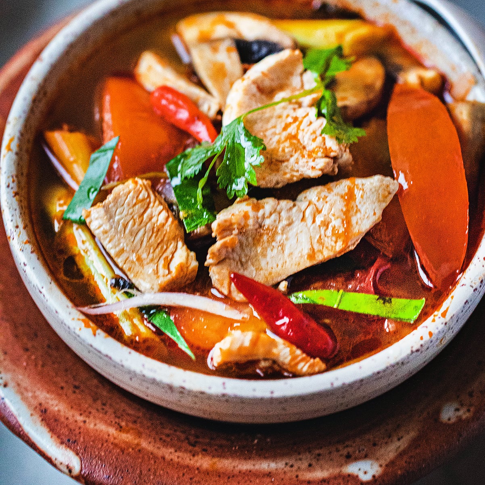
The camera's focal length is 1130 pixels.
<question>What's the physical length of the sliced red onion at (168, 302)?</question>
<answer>About 1.9 inches.</answer>
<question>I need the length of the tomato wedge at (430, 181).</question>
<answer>About 2.3 inches.</answer>
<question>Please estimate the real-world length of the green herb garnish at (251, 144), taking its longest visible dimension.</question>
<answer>About 2.5 inches.</answer>
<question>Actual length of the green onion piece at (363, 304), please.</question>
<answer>About 1.5 inches.</answer>
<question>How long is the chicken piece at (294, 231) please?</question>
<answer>About 2.3 inches.</answer>
